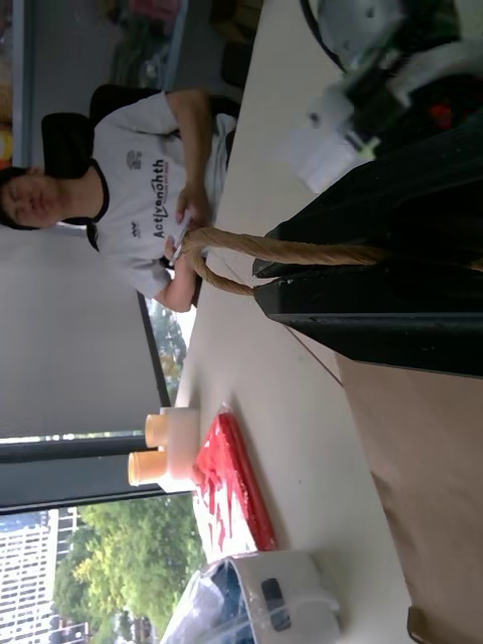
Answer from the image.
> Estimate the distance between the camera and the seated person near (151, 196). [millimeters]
1002
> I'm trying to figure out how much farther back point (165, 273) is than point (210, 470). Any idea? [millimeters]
497
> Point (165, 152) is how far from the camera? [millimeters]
970
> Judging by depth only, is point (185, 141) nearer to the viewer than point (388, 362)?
No
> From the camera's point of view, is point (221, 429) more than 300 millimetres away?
Yes
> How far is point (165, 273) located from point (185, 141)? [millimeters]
347
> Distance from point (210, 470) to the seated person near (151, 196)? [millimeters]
695
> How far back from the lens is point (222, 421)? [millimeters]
597
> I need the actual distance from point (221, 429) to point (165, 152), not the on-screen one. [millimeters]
709
